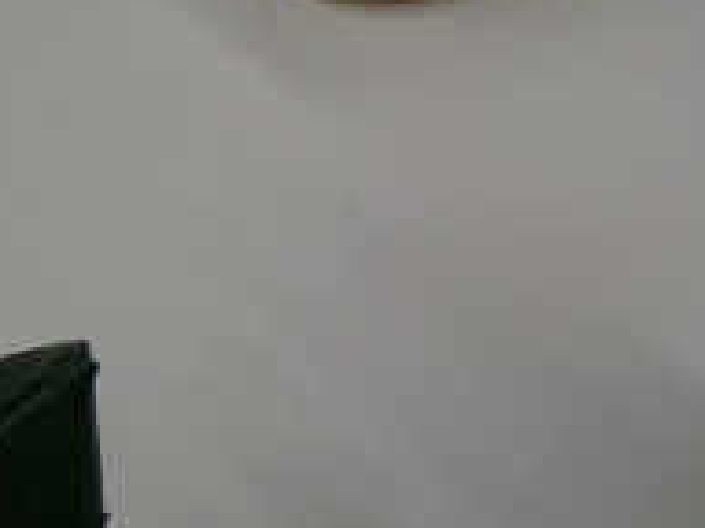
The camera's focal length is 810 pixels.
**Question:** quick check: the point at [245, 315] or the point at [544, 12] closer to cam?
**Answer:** The point at [245, 315] is in front.

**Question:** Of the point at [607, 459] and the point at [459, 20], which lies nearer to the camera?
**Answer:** The nearer one is the point at [607, 459].

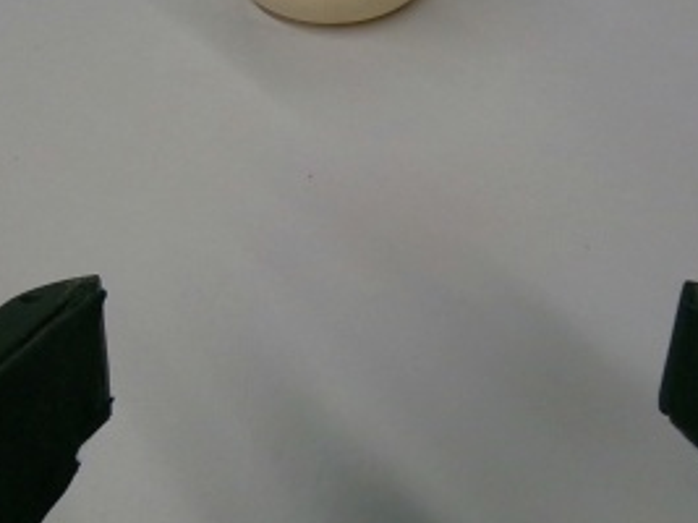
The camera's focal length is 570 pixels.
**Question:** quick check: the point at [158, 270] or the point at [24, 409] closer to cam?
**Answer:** The point at [24, 409] is in front.

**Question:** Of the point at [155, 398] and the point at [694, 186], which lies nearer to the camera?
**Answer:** The nearer one is the point at [155, 398].

